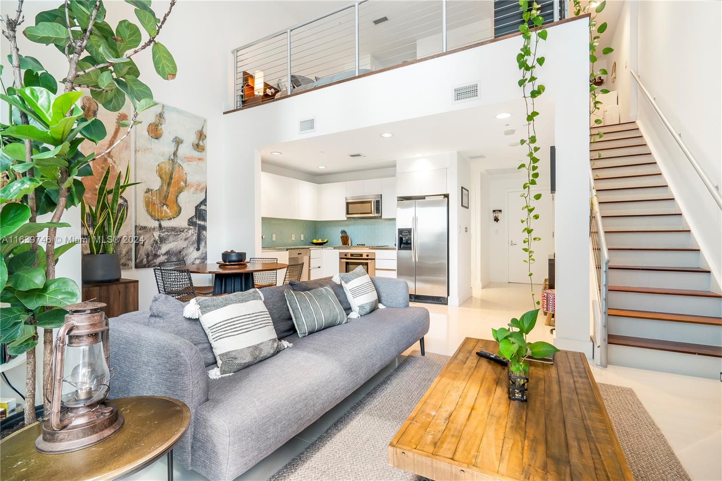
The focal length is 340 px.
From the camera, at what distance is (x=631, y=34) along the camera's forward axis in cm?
586

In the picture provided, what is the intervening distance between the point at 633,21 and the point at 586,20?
4329 mm

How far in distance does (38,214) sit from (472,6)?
6674 mm

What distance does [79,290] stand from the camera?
119cm

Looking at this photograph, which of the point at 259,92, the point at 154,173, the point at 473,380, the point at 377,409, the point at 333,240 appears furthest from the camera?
the point at 333,240

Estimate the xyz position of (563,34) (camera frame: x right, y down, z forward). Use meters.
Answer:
(1.83, -1.87, 3.11)

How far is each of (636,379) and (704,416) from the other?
0.56 m

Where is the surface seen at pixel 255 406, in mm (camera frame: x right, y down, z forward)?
(-447, 701, 1452)

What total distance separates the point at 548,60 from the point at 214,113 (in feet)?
14.1

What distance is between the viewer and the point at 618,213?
13.7ft

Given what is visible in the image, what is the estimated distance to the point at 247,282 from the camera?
366 centimetres

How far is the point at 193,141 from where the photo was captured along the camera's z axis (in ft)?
15.3

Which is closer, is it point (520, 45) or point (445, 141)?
point (520, 45)

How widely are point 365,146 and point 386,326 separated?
3087 mm

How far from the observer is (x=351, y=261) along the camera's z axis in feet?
21.4

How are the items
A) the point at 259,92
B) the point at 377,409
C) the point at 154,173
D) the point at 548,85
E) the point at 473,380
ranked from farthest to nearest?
the point at 259,92 > the point at 154,173 > the point at 548,85 > the point at 377,409 > the point at 473,380

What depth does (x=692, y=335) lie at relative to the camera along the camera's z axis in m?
2.88

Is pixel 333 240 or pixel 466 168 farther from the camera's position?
pixel 333 240

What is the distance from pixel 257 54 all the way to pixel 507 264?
6.68m

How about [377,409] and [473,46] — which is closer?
[377,409]

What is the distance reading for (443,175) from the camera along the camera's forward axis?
18.1 ft

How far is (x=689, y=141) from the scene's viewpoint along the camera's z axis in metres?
3.56

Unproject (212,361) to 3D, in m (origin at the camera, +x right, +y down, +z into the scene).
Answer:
(-0.82, 0.67, 1.90)
